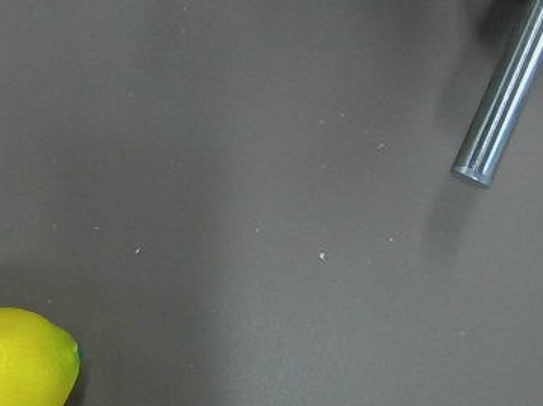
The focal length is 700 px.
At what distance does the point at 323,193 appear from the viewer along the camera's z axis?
1.216 ft

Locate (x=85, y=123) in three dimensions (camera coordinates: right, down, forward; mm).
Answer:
(-99, -42, 368)

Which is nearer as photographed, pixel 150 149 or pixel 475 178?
pixel 475 178

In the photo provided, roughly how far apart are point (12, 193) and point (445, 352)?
243mm

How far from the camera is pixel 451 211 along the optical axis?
0.371 meters

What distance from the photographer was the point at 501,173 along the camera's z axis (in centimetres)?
37.0

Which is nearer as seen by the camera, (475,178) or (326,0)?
(475,178)

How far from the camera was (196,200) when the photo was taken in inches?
14.60

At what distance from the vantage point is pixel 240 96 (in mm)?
367

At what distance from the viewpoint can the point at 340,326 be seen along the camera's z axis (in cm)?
37.5

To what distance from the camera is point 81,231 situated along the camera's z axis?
0.372 meters

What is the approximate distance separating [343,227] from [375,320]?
0.051 metres

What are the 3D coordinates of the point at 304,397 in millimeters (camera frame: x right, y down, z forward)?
(17, 102, 378)

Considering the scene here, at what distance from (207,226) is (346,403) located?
118 millimetres

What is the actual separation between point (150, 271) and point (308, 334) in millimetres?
89

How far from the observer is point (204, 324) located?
0.375 meters

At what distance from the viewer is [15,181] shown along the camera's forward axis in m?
0.370

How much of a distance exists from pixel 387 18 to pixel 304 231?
12.0 cm

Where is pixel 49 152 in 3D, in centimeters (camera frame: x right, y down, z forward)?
(-11.8, -2.7, 36.9)

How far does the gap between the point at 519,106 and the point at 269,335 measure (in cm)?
17.0
